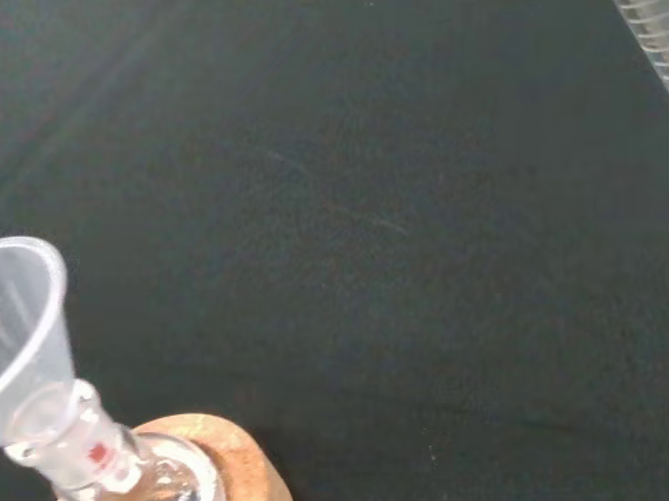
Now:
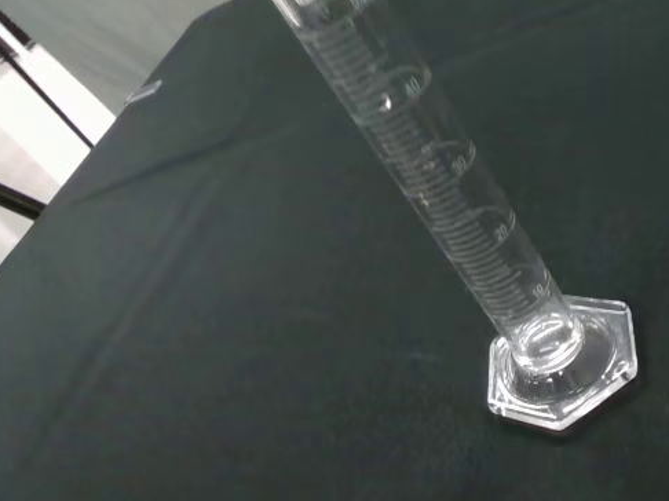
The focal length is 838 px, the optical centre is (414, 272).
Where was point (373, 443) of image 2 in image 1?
[333, 289]
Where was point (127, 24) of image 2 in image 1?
out of view
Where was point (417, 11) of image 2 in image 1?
out of view
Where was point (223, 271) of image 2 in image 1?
[191, 93]
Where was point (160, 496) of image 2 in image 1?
[110, 290]
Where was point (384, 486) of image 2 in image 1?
[339, 328]
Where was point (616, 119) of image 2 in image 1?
[605, 54]
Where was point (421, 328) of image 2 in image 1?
[392, 198]
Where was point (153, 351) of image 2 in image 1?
[108, 153]
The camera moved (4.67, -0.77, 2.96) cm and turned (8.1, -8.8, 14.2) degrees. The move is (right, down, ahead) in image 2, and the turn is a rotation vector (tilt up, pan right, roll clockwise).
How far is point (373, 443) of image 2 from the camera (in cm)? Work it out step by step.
Same point in image 1: (333, 289)
Lens distortion: small
Corrected for the turn = (333, 289) rotated by (-8.1, 8.8, -14.2) degrees = (482, 411)
Shift in x = 482 - 373 = 109 px
Pixels from centre = 482 - 414 = 68 px
Depth = (focal length · move right - pixels from centre · move ahead) / shift = (838 · 4.67 - 68 · 2.96) / 109 = (3913.46 - 201.28) / 109 = 3712.18 / 109 = 34.1 cm
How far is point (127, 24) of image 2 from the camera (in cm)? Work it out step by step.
Same point in image 1: out of view, so can't triangulate
Estimated depth ≈ 227.9 cm
